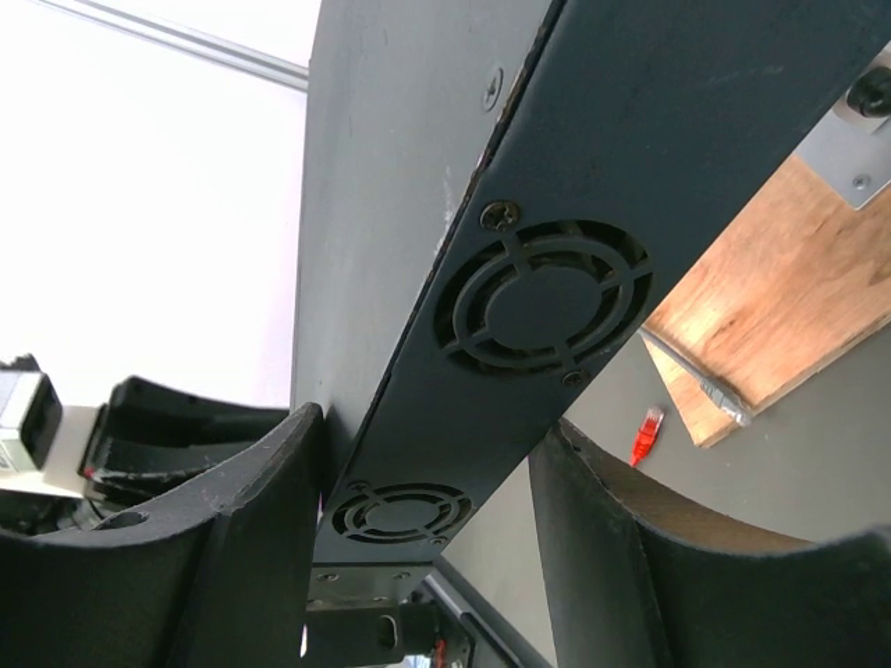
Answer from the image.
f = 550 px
The distance separating the red plug at (648, 432) from the fingertips is 14 inches.
Measured from the fingertips, the wooden block at (790, 288) is 12 inches away.
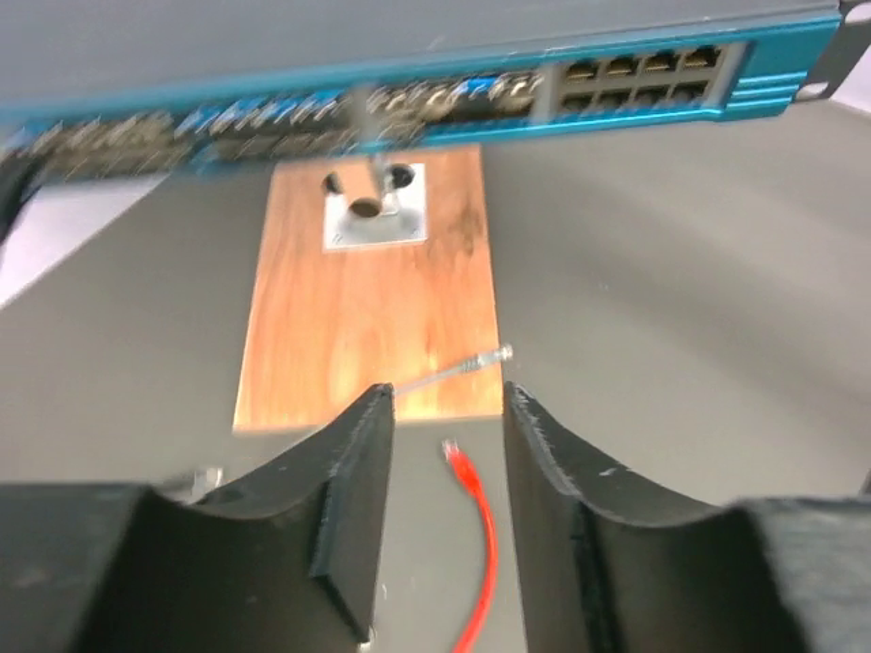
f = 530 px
The distance separating the wooden board at (349, 320) from the fingertips is 13 inches.
